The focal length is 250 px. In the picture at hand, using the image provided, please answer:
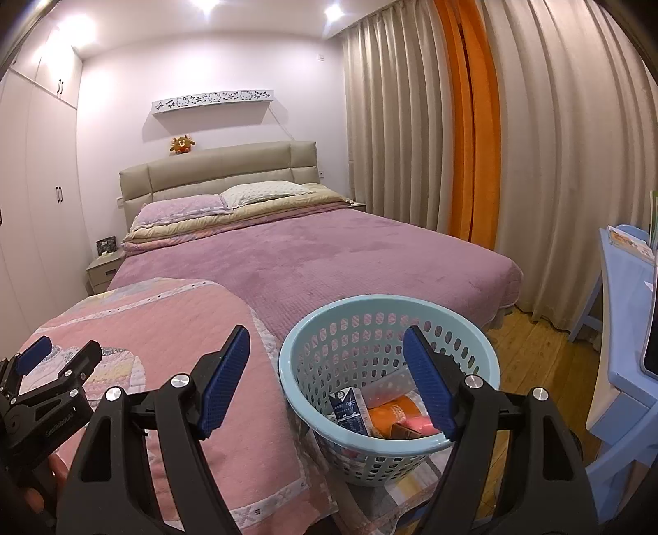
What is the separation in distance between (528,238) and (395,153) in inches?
53.38

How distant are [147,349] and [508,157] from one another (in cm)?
186.8

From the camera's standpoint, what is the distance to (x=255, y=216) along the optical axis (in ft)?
5.433

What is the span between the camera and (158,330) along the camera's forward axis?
30.2 centimetres

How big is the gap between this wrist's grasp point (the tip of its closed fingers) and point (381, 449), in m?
0.124

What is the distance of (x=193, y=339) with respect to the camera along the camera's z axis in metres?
0.290

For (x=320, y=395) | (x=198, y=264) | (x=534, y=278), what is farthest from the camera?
(x=534, y=278)

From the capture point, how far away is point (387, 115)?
196.1cm

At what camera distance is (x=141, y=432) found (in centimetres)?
6.0

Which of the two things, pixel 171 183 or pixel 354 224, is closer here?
pixel 354 224

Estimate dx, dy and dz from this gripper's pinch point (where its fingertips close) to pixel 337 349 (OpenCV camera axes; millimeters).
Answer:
(12, 92, 258)

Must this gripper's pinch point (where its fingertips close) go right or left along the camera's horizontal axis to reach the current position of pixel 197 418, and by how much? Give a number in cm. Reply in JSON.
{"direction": "left", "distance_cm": 4.3}

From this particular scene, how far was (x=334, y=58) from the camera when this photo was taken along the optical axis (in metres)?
2.215

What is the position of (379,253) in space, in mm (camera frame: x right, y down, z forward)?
(210, -60, 1052)

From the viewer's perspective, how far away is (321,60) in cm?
216.3

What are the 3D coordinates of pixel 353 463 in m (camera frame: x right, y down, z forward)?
(0.028, 0.225, 0.227)

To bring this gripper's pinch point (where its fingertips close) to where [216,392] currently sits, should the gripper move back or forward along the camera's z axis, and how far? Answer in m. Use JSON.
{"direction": "back", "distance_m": 0.052}

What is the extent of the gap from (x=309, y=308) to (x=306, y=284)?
0.146m

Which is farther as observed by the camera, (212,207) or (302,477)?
(212,207)

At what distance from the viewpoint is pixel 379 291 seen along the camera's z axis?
76.5 cm

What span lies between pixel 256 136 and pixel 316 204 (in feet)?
3.488

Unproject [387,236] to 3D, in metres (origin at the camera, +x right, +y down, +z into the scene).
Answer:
(0.296, -0.161, 1.266)

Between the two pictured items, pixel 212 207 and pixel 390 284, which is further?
pixel 212 207

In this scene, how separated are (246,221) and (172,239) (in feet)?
1.714

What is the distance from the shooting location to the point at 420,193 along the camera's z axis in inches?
77.29

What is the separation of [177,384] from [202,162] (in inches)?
89.50

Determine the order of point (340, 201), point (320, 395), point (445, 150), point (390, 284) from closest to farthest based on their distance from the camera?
1. point (320, 395)
2. point (390, 284)
3. point (445, 150)
4. point (340, 201)
